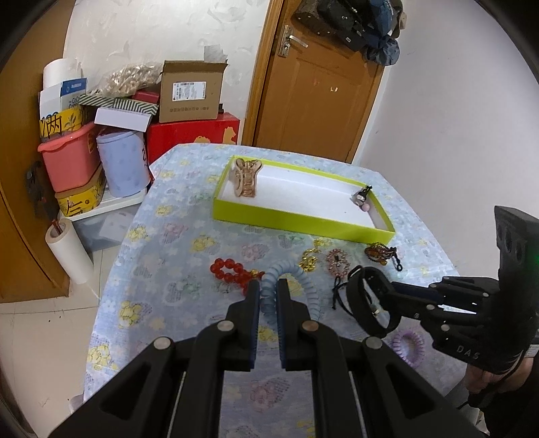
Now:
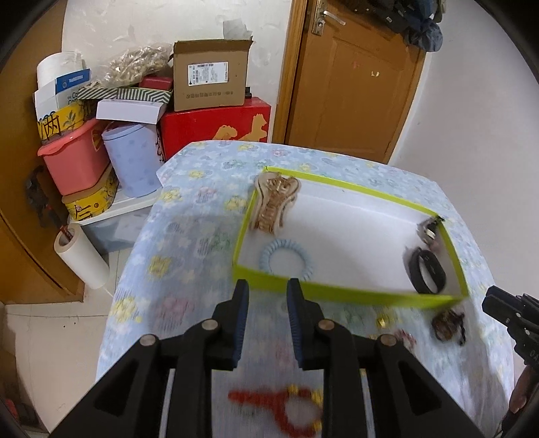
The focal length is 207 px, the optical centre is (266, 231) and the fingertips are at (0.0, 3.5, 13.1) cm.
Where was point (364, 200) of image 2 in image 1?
[308, 178]
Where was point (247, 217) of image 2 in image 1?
[222, 180]
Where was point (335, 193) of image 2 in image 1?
[283, 173]
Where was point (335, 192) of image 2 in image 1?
[283, 172]
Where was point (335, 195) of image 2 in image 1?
[284, 175]
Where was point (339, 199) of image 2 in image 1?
[289, 178]
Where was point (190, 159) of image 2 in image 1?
[179, 154]
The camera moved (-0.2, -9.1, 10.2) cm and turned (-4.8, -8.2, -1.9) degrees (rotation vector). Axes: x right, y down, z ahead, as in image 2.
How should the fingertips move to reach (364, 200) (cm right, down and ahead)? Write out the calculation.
Match in image 1: (308, 178)
Lens distortion: small
With the camera's turn undone = (308, 178) rotated by (4.8, 8.2, 1.9) degrees = (344, 158)
Parallax in y = 158 - 200 = -42 px
Pixels from centre = 158 - 231 = -73 px
Depth = (focal length * move down - pixels from centre * move ahead) / parallax = (207 * (-9.1) - (-73) * 10.2) / (-42) = (-1883.7 - (-744.6)) / (-42) = -1139.1 / (-42) = 27.1 cm
Right of the camera: about 14.0 cm
Down from the camera: about -4.4 cm
Offset = (right, down, depth) - fingertips = (14.0, -4.4, 27.1) - (0.0, 3.5, 13.1) = (14.0, -7.9, 14.0) cm
Is that point where the fingertips would close? no
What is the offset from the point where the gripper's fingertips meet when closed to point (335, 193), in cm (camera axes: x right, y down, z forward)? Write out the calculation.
Match in image 1: (283, 173)
Lens distortion: small
With the camera's turn undone = (283, 173) rotated by (4.8, 8.2, 1.9) degrees = (317, 153)
Parallax in y = 153 - 193 = -40 px
Pixels from centre = 153 - 231 = -78 px
Depth = (focal length * move down - pixels from centre * move ahead) / parallax = (207 * (-9.1) - (-78) * 10.2) / (-40) = (-1883.7 - (-795.6)) / (-40) = -1088.1 / (-40) = 27.2 cm
Right of the camera: about 9.5 cm
Down from the camera: about -5.1 cm
Offset = (right, down, depth) - fingertips = (9.5, -5.1, 27.2) - (0.0, 3.5, 13.1) = (9.5, -8.6, 14.1) cm
Is that point where the fingertips would close? no
